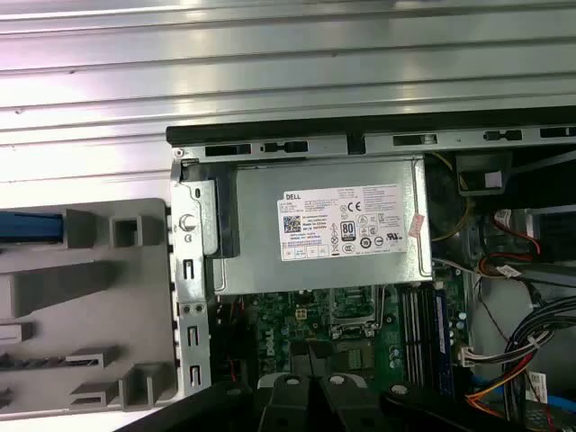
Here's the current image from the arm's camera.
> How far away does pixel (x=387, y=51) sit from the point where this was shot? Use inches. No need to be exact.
15 inches
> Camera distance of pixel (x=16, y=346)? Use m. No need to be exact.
0.36 meters
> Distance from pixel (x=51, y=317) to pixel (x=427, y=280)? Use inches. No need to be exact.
14 inches
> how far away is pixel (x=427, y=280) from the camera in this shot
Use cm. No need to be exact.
22 centimeters
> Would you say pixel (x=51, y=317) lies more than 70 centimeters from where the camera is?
No
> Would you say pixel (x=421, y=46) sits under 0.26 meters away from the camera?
No
